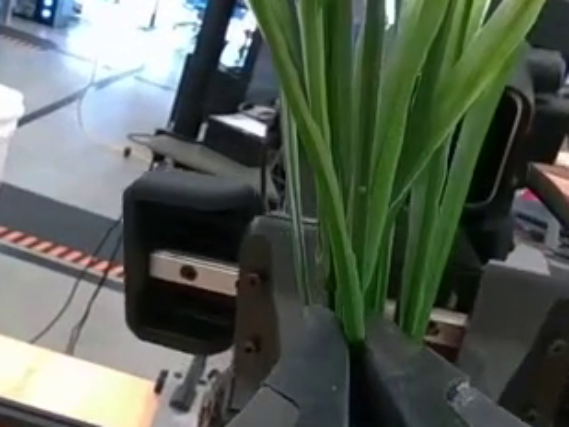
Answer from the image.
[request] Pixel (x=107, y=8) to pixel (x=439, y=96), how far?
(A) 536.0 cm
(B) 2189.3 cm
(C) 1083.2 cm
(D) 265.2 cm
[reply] A
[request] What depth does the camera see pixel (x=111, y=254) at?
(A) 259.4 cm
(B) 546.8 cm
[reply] A
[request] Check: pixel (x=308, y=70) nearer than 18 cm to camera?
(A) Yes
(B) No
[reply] A
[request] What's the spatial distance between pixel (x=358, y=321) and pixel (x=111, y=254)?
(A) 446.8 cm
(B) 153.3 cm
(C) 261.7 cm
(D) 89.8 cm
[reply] C
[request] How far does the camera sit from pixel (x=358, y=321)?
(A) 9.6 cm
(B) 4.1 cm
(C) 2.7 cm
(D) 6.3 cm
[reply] A
